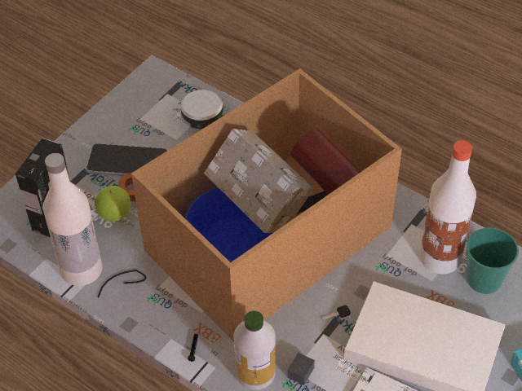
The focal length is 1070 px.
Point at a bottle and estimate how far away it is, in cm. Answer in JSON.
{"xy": [70, 226], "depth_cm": 177.8}
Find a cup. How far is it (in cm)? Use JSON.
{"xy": [490, 255], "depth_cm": 190.3}
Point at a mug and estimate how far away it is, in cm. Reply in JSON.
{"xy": [324, 160], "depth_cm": 181.2}
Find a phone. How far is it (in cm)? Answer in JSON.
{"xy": [120, 159], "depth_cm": 208.9}
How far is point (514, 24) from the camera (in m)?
3.512
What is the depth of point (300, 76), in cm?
193.7
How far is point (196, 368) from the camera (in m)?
1.802
